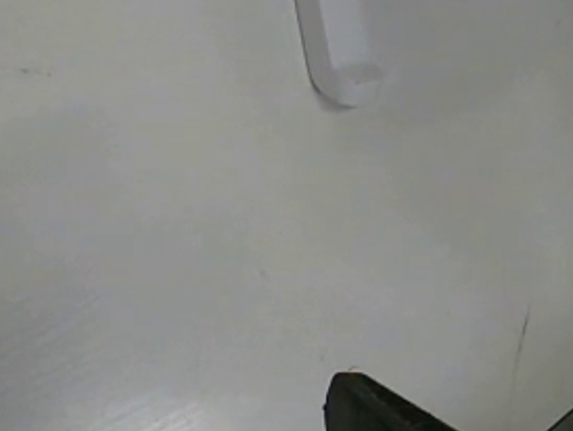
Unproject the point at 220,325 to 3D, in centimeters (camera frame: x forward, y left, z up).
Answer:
(41.6, 3.4, -5.6)

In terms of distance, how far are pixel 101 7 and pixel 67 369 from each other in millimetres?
170

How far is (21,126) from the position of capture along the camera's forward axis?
354 mm

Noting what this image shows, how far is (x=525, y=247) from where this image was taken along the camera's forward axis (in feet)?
1.954

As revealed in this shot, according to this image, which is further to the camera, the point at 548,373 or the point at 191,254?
the point at 548,373

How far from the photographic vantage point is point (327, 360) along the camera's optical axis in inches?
18.23

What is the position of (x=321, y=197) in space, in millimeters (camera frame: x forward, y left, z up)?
(471, -18, 9)

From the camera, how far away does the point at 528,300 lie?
0.593 m

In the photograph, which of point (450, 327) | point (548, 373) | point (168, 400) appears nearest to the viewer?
point (168, 400)

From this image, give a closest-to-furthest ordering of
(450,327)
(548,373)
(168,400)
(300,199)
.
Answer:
(168,400) < (300,199) < (450,327) < (548,373)

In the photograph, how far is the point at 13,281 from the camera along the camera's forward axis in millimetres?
344

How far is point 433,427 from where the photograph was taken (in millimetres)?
114

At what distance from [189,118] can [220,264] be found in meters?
0.075

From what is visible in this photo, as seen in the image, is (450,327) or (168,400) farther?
(450,327)

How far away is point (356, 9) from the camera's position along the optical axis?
473 mm

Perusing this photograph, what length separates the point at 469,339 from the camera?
1.796 ft

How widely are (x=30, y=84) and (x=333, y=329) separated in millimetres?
215

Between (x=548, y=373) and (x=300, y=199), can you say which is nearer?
(x=300, y=199)

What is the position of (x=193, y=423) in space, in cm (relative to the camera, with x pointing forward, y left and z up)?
(39.9, 4.6, -10.3)

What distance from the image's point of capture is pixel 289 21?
46.7 centimetres

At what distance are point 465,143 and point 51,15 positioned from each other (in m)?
0.293

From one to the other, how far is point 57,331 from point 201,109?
5.40 inches

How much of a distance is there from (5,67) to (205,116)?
0.109m
